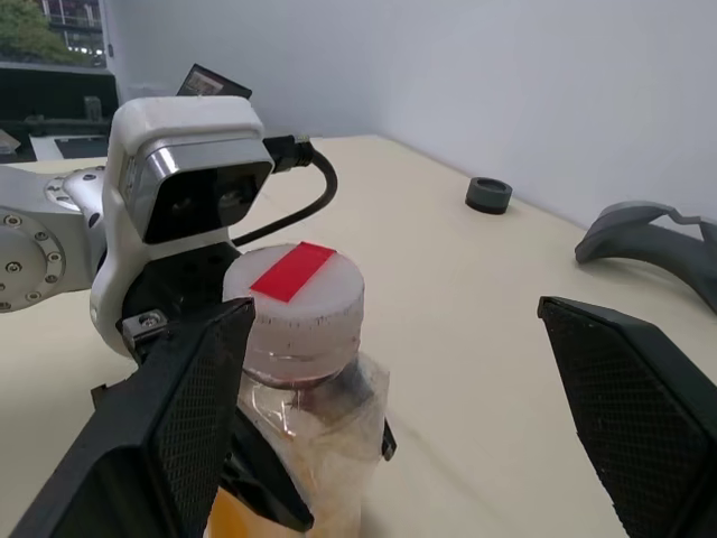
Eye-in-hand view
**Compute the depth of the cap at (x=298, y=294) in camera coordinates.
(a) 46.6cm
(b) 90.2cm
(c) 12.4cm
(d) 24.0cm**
(c) 12.4cm

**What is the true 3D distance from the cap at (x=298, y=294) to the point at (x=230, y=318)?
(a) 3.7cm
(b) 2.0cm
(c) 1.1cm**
(a) 3.7cm

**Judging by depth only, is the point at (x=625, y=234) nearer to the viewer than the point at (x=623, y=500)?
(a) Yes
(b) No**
(b) No

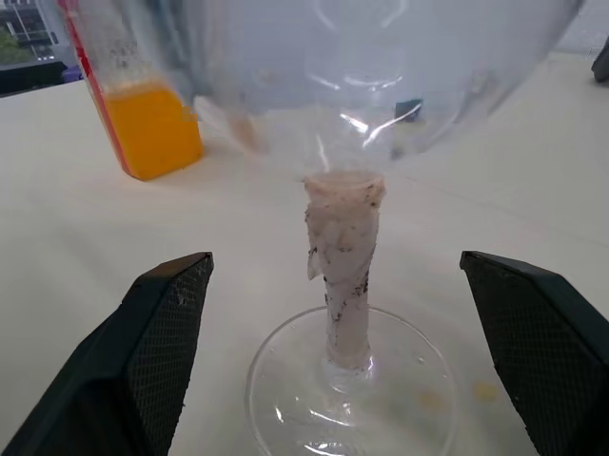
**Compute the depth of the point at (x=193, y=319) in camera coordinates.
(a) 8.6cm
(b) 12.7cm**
(a) 8.6cm

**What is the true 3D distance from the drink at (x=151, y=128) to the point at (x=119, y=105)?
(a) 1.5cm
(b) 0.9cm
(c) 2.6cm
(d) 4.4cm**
(c) 2.6cm

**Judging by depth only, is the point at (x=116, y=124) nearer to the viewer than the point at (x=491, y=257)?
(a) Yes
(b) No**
(b) No

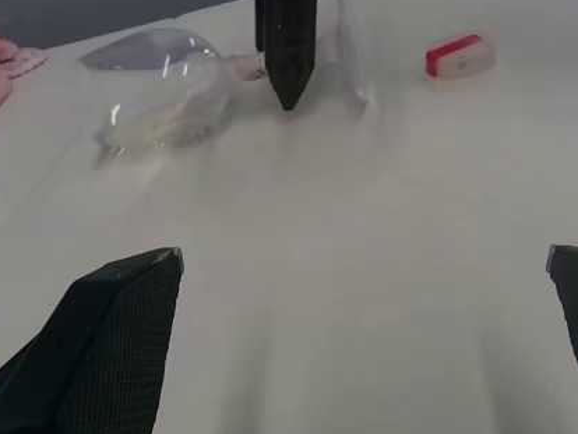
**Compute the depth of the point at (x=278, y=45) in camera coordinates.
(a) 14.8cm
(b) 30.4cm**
(b) 30.4cm

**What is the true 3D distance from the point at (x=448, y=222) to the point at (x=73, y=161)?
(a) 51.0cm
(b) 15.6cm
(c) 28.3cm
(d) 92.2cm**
(c) 28.3cm

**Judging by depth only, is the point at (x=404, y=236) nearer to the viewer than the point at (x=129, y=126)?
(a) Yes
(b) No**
(a) Yes

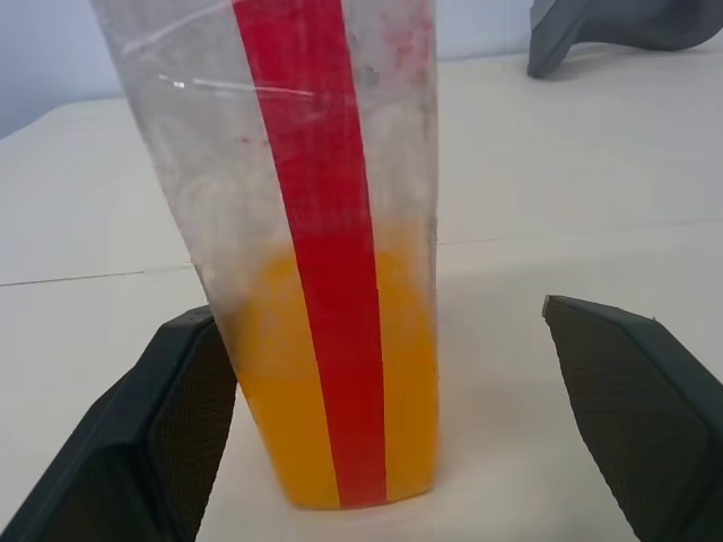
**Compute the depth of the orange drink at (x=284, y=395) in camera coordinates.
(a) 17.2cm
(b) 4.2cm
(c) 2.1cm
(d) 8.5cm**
(d) 8.5cm

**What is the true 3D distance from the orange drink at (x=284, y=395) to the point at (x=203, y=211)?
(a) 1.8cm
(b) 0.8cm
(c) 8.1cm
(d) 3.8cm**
(d) 3.8cm

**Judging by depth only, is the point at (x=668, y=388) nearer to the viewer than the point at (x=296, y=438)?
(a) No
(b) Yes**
(b) Yes

